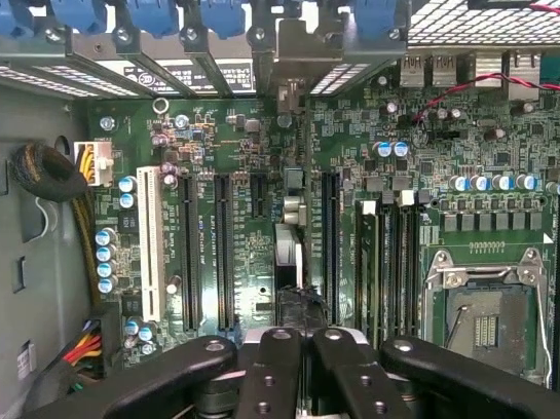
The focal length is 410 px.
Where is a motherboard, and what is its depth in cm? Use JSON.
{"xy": [411, 208], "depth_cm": 22.8}
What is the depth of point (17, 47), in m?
0.119
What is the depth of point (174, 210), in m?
0.231
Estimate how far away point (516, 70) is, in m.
0.205
